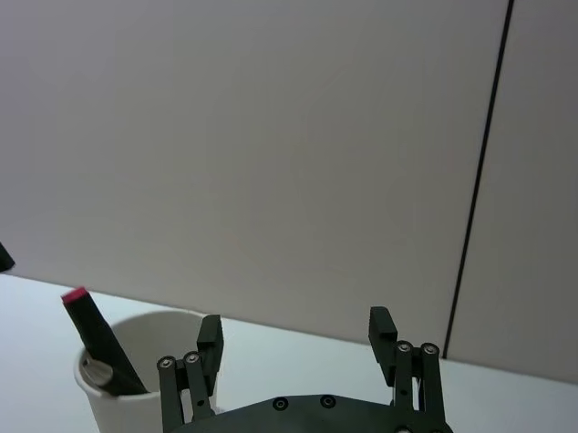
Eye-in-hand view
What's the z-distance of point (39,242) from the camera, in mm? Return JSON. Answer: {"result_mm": 505}
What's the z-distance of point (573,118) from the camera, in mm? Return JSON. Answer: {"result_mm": 285}
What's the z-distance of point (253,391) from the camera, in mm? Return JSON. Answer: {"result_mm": 349}
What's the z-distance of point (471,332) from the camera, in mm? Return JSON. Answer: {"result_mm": 372}
